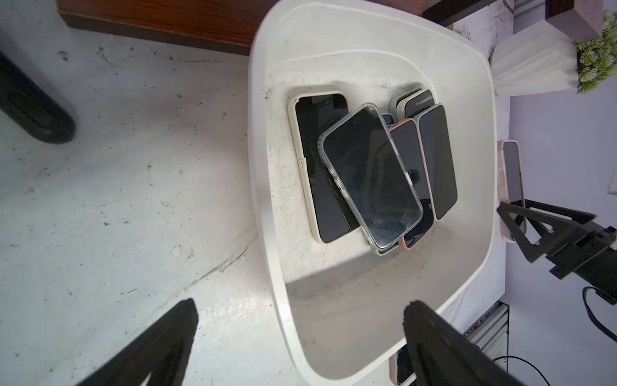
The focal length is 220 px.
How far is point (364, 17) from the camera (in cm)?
16.6
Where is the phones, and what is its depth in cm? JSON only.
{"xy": [367, 174], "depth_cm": 24.3}
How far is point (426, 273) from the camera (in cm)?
29.4
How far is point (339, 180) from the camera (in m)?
0.228
